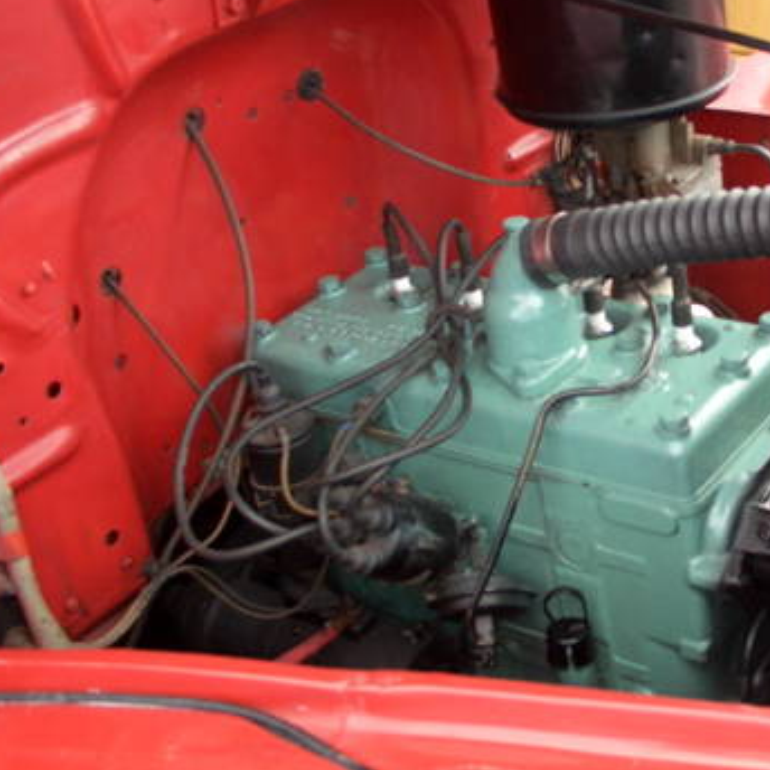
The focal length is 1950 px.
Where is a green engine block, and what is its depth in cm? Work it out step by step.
Location: (589, 466)
Edge pixels: (321, 287), (746, 618)
Apparent size = sqrt((746 - 321)^2 + (618 - 287)^2) = 539 px
Actual size ≈ 49.8 cm
Depth = focal length * actual size / apparent size = 1950 * 49.8 / 539 = 180.2 cm
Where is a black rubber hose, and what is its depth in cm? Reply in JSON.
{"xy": [688, 231], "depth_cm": 166.2}
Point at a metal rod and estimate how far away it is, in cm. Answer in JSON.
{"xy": [596, 3], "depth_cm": 179.1}
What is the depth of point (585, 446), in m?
1.755
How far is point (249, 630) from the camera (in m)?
1.930
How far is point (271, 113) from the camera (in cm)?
199.4
